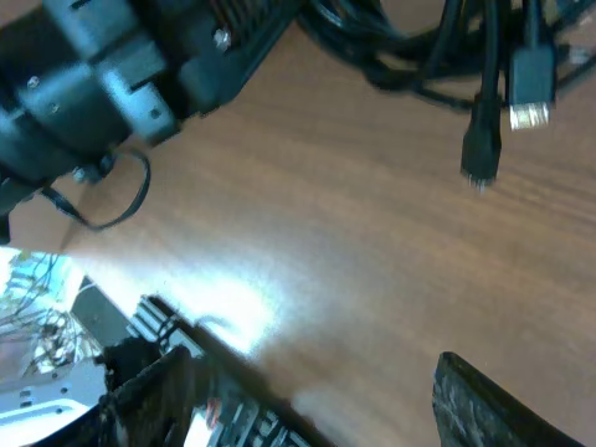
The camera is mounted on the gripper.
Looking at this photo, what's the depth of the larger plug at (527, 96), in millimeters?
That's 146 mm.

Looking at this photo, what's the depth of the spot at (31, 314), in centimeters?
About 244.1 cm from the camera.

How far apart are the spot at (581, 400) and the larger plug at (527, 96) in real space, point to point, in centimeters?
~30.0 cm

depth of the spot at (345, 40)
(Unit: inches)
Close to 7.1 in.

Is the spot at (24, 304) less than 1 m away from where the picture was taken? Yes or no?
No

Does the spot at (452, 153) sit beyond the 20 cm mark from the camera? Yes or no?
Yes

